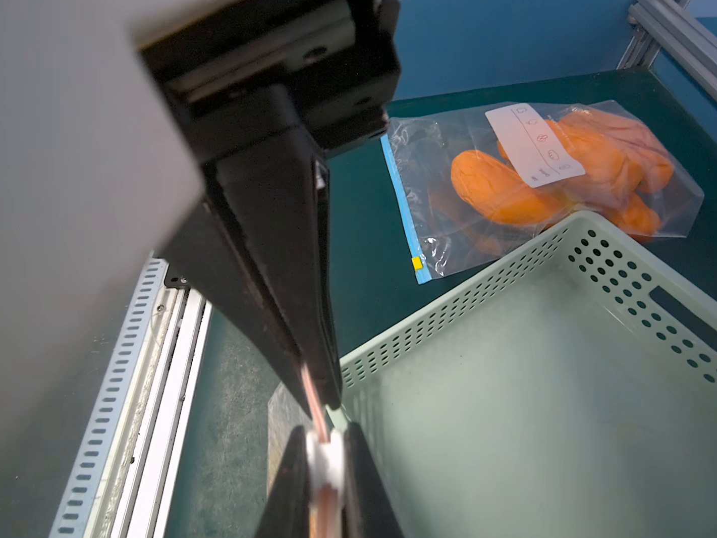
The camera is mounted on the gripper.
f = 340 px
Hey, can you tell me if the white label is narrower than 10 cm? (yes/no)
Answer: yes
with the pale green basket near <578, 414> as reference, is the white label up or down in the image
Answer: up
